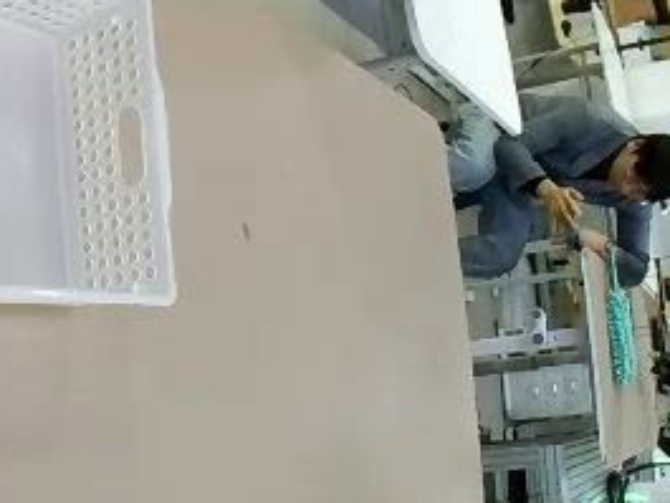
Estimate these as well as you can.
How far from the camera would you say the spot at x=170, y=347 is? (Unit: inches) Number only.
25.9
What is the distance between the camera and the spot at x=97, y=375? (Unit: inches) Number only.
23.0
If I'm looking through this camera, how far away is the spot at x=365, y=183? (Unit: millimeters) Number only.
1022
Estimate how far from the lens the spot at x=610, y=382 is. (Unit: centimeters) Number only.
222.9
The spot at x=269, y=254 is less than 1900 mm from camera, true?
yes
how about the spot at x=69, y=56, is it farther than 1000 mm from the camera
no
